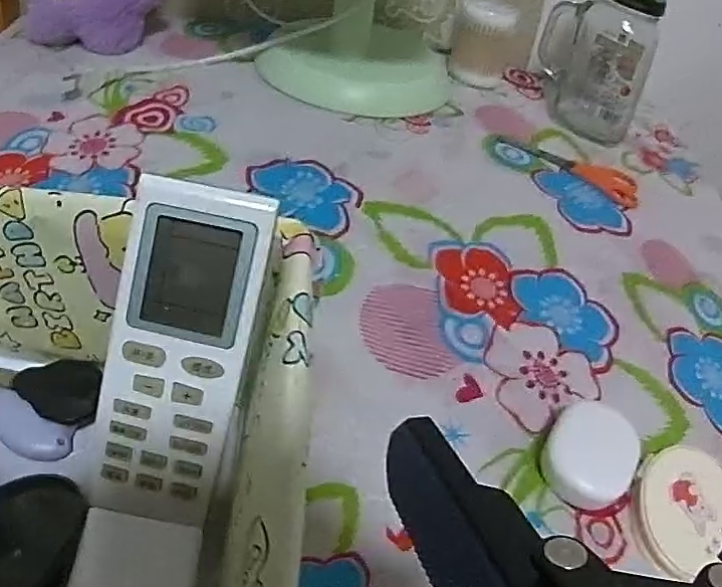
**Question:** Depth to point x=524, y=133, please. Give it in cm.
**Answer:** Its depth is about 50.7 cm.

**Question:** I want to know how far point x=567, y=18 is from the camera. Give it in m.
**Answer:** 0.524 m or so.

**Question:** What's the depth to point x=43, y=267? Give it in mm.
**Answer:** It's roughly 205 mm from the lens.

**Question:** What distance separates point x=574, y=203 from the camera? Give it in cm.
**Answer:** It's roughly 44.0 cm from the lens.

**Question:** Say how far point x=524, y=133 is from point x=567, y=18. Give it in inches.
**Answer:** ~5.3 in

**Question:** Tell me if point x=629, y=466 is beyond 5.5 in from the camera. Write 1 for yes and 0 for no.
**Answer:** 1

